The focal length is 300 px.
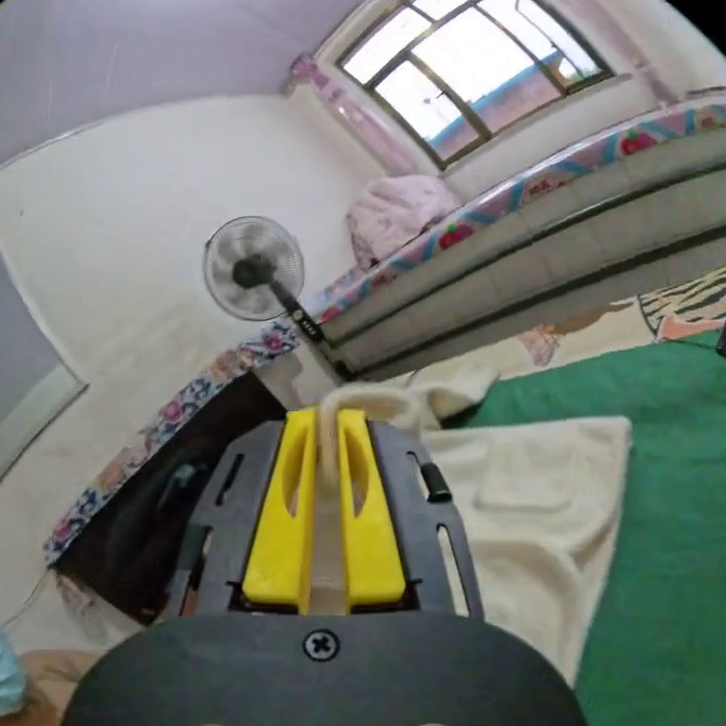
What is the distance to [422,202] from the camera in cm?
231.2

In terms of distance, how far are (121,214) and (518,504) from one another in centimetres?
234.6

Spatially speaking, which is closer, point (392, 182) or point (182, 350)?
point (182, 350)

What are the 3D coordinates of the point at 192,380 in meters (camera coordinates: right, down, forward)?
(-0.888, 0.064, 1.403)

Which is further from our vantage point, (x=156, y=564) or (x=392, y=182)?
(x=392, y=182)

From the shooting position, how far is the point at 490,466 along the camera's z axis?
1.653 feet

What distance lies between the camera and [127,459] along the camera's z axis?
1101 millimetres

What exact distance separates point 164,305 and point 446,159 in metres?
2.908

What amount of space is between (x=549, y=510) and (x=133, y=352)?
183.3cm

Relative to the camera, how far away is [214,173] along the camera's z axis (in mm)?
1846

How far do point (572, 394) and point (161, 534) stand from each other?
1.156m

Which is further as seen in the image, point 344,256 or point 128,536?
point 344,256

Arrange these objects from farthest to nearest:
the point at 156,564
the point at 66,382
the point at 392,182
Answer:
the point at 392,182 > the point at 66,382 > the point at 156,564

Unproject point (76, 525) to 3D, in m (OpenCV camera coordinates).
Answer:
(-1.370, 0.714, 0.845)

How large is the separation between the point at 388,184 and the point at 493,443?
2.544 metres

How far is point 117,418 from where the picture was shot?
1200mm

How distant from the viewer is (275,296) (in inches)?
56.44

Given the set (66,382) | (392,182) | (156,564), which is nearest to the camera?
(156,564)

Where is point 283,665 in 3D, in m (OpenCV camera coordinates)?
(-0.012, 0.050, 0.032)

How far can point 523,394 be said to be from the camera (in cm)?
62.3

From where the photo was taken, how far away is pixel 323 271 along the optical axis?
7.348ft

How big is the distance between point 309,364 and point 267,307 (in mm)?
618

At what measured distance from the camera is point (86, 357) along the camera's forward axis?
3.834 feet
